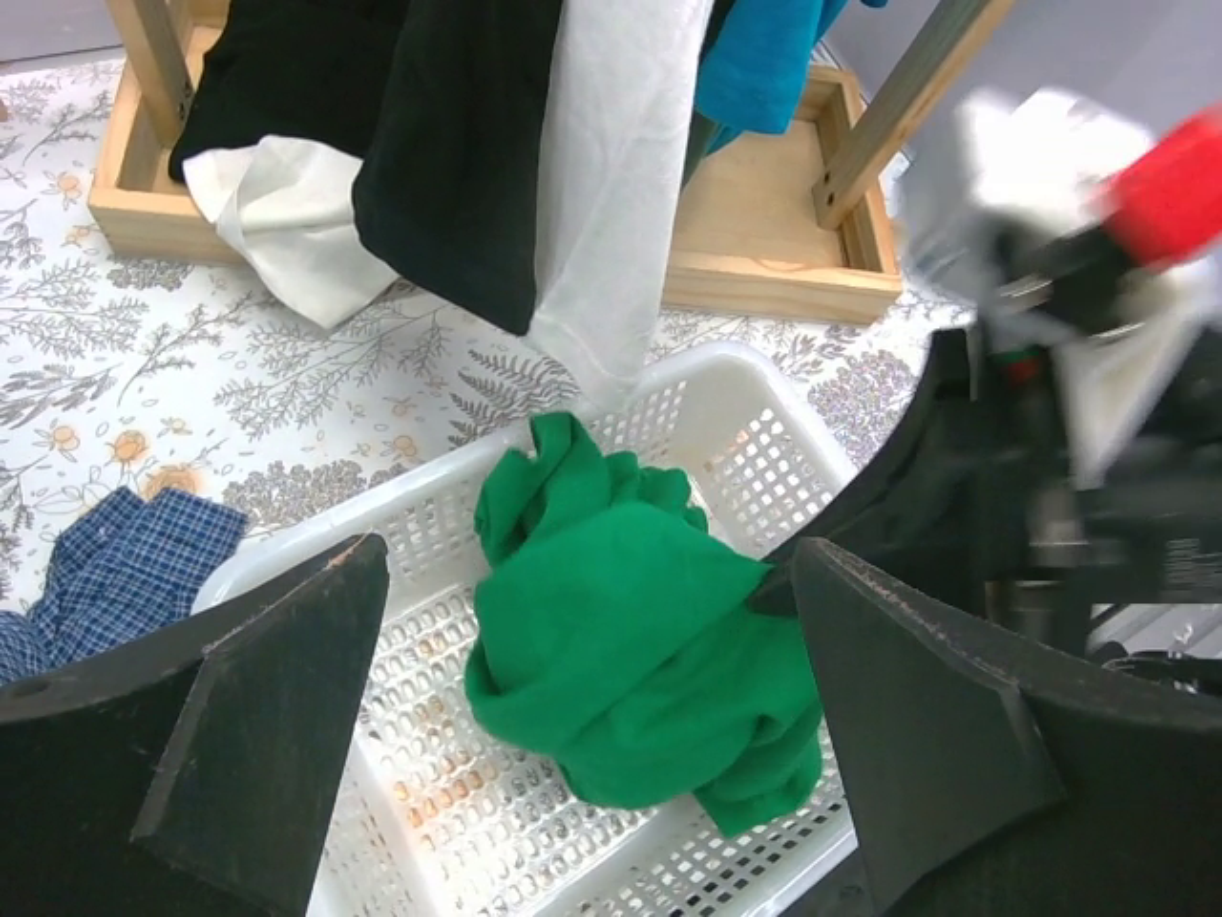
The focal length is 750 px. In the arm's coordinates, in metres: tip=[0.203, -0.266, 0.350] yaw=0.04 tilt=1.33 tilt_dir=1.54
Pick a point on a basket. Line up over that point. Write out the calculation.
Basket: at (451, 822)
Where the gripper would land: (470, 703)
Error right in the image ≈ 0.004 m
Error up in the image ≈ -0.051 m
Image right, in the arm's axes = (cos(yaw), sin(yaw)) = (cos(0.04), sin(0.04)) = (0.999, 0.040)
Image up, in the arm's axes = (-sin(yaw), cos(yaw)) = (-0.040, 0.999)
Move = error right · image right + error up · image up = 0.004 · (0.999, 0.040) + (-0.051) · (-0.040, 0.999) = (0.006, -0.051) m
New position = tip + move = (0.203, -0.266) + (0.006, -0.051) = (0.209, -0.317) m
Distance to move = √(0.006² + (-0.051)²) = 0.051 m
Lined up to begin with (within 0.02 m)? 0.051 ≥ 0.02, so no
